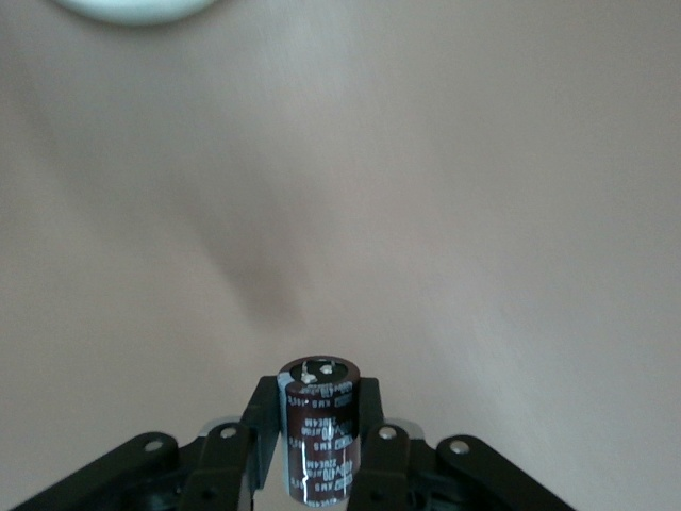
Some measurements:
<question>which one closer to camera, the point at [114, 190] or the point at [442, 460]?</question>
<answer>the point at [442, 460]</answer>
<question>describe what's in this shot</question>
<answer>A black two-finger gripper holds a dark brown cylindrical capacitor with white print above a plain pale grey surface, with part of a pale rounded object at the top left edge.</answer>
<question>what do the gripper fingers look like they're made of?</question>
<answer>They look like black plastic or dark-coated metal, joined with silver screws.</answer>
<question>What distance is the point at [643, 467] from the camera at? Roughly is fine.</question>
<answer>263 mm</answer>
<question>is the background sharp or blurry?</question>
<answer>Blurry, with soft shadows</answer>
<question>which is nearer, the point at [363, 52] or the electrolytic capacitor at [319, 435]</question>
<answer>the electrolytic capacitor at [319, 435]</answer>
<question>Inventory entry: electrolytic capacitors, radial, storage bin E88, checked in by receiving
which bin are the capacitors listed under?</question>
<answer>Bin E88</answer>
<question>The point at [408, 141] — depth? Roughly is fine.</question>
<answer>228 mm</answer>
